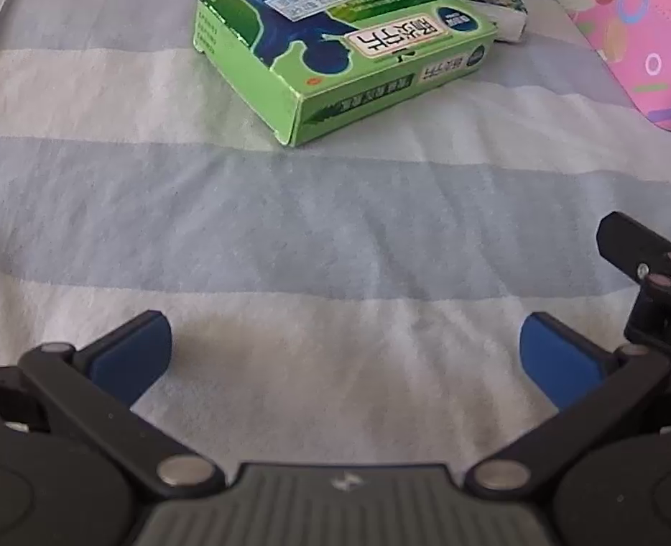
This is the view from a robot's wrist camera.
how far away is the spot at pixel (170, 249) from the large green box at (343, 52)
~100 mm
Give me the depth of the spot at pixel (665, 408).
It's 82 mm away.
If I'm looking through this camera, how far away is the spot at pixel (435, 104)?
That's 229 mm.
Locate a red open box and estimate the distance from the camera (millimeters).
This image doesn't seem to have a red open box in it.
